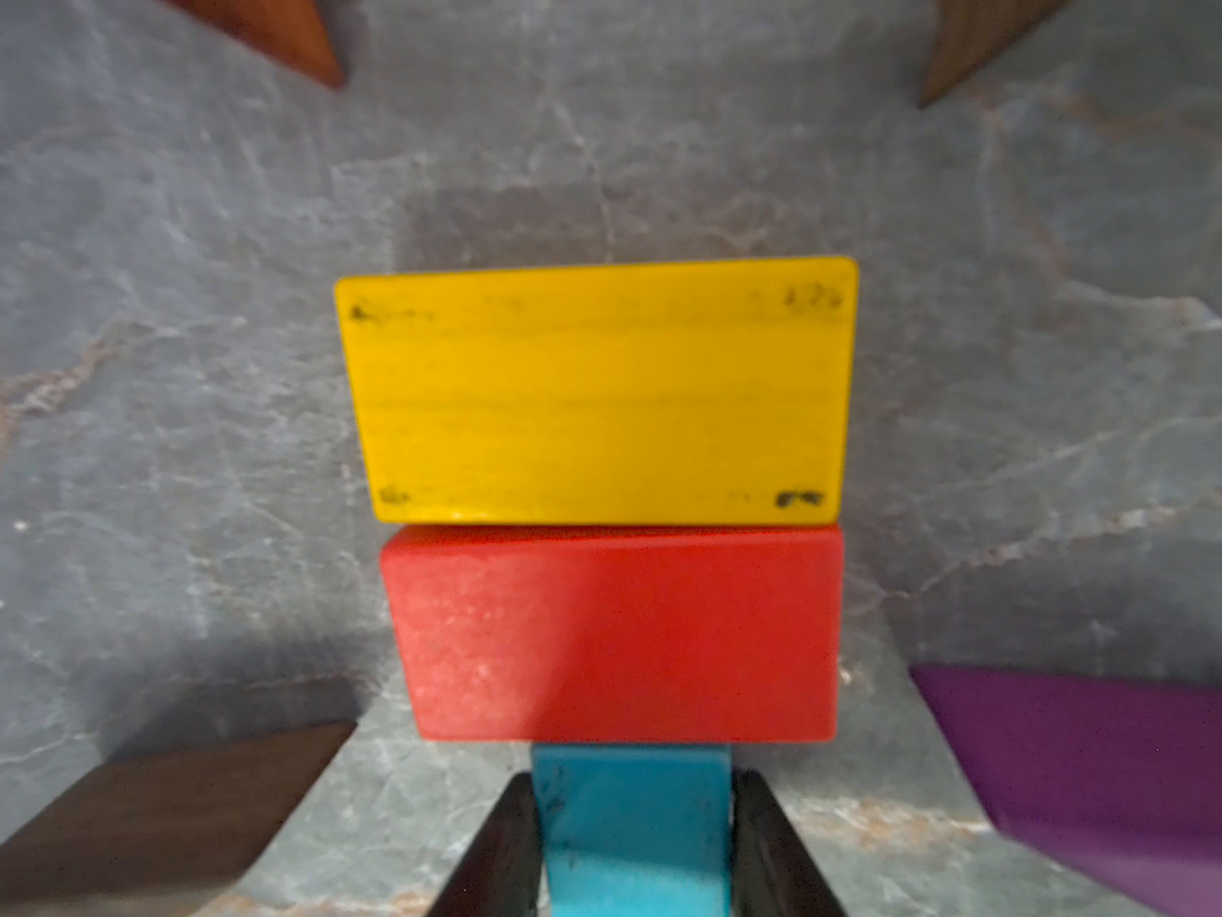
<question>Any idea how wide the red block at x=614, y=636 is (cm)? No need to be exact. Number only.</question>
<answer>3</answer>
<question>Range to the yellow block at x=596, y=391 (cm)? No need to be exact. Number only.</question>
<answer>7</answer>
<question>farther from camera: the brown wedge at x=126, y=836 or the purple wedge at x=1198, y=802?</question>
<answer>brown wedge</answer>
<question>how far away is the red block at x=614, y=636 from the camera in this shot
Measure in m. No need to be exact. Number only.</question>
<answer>0.08</answer>
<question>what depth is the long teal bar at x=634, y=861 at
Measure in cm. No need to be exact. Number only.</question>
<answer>9</answer>
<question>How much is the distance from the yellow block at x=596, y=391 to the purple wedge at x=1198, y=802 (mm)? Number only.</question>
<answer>86</answer>
